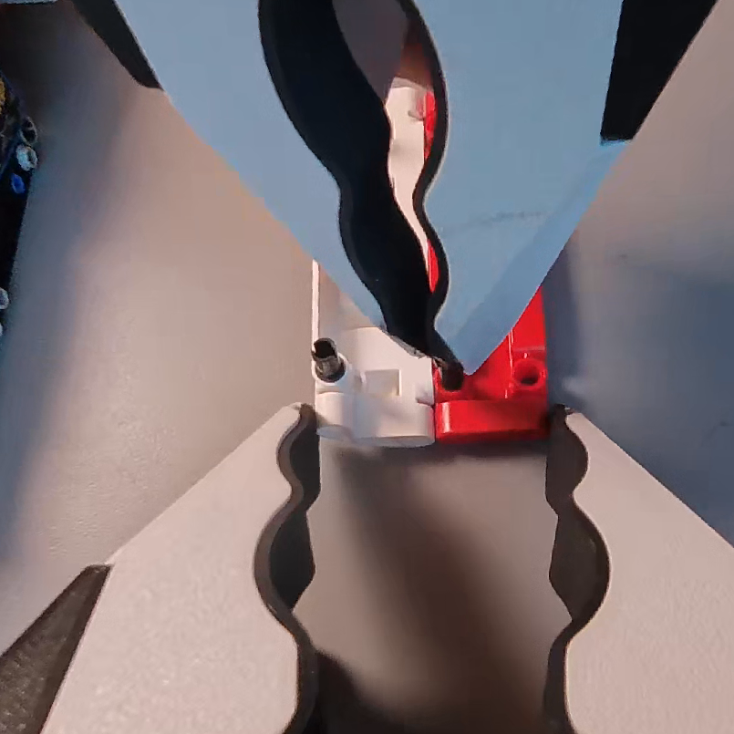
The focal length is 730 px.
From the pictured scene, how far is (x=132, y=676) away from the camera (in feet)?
0.250

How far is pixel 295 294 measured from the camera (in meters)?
0.178

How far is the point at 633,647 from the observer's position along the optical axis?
0.075 m

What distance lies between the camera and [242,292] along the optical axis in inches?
7.13

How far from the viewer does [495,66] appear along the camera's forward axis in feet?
0.275

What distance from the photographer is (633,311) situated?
0.162m

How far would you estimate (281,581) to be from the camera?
0.100m

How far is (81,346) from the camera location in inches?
7.16

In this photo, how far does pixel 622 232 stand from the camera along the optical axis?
0.171m
